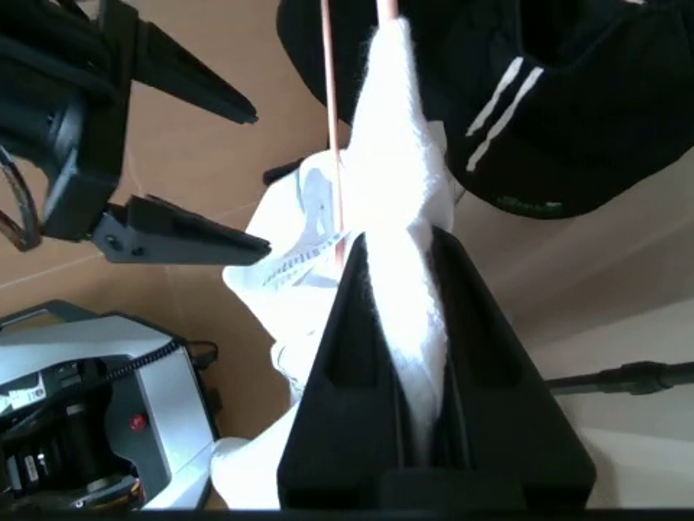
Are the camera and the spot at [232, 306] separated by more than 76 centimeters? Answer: yes
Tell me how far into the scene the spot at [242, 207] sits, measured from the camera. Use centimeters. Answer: 127.5
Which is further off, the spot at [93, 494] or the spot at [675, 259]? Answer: spot at [93, 494]
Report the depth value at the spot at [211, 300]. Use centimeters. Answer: 118.5
